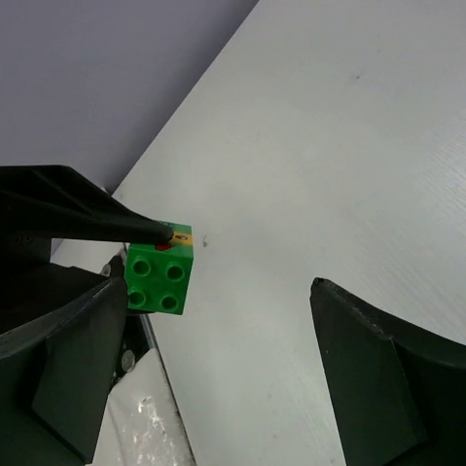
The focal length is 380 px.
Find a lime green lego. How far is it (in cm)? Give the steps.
Pixel: (157, 276)
Opposite edges: (127, 263), (189, 271)
Size in the image = √((189 − 127)² + (271 − 263)²) = 63 px
Real size ≈ 2.9 cm
Depth = focal length × real size ÷ size in the image = 380 × 2.9 ÷ 63 = 17.5 cm
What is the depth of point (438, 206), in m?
0.330
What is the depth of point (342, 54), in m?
0.460
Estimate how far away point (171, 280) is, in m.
0.179
